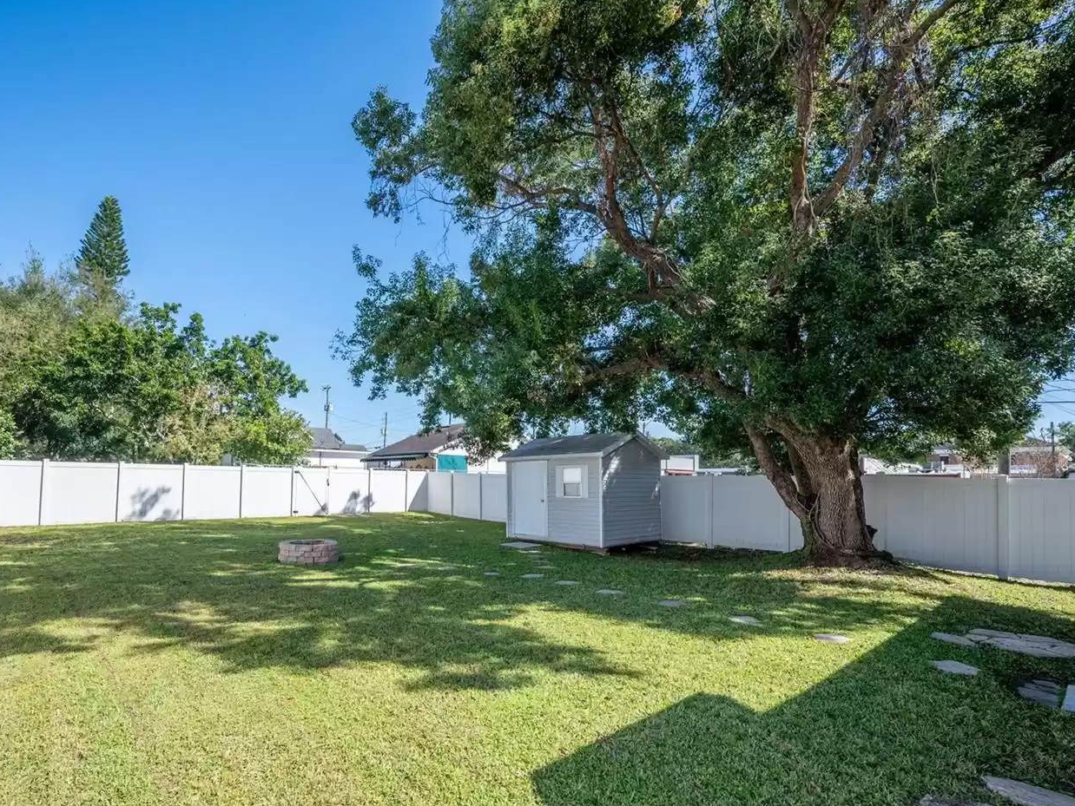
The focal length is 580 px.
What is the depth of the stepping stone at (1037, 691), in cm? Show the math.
Edge pixels: (1017, 686), (1062, 697)
Physical span ≈ 27.3 cm
Span in the image = sqrt((1062 - 1017)^2 + (697 - 686)^2) = 46 px
Distance = focal length * physical span / span in the image = 580 * 27.3 / 46 = 344.2 cm
